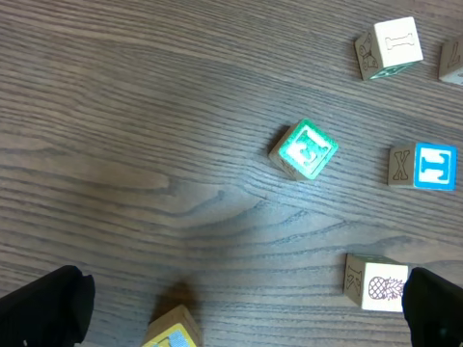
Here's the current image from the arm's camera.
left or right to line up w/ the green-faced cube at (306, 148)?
right

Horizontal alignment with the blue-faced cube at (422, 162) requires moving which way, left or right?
right

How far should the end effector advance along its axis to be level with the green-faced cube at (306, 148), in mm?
118

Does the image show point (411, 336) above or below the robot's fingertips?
below

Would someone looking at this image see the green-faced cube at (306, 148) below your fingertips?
no

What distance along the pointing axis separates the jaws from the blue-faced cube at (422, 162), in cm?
12.1

